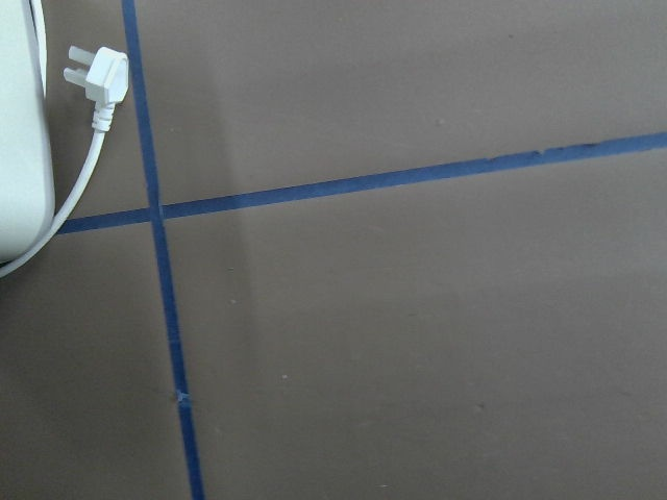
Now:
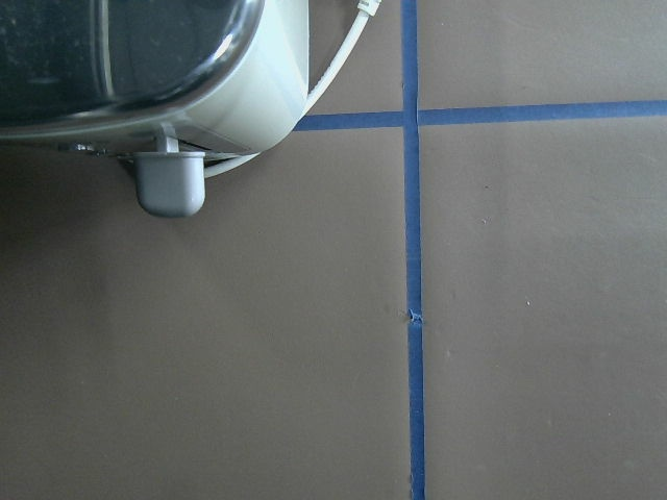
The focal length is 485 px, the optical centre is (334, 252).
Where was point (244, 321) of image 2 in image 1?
[36, 409]
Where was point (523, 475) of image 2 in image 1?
out of view
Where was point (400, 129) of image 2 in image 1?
[149, 224]
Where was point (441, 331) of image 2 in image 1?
[207, 409]
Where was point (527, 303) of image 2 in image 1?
[283, 377]
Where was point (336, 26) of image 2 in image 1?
[84, 142]
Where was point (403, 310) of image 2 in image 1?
[172, 391]
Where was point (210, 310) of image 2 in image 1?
[7, 401]
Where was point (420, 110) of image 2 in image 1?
[163, 206]
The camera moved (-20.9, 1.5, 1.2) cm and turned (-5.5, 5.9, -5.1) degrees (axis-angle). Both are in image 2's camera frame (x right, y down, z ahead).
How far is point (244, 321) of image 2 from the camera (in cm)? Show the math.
In image 1: (36, 409)
Lens distortion: small
Without the rotation = (36, 409) rotated by (5.5, -5.9, 5.1) degrees = (-41, 338)
Shift in x = -41 − 244 = -285 px
Pixels from centre = -41 − 334 = -375 px
Depth = (focal length × move right − pixels from centre × move ahead) / shift = (485 × (-20.9) − (-375) × 1.2) / (-285) = (-10136.5 − (-450)) / (-285) = -9686.5 / (-285) = 34.0 cm
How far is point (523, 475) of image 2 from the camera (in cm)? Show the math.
In image 1: out of view, so can't triangulate
Estimated depth ≈ 34.5 cm
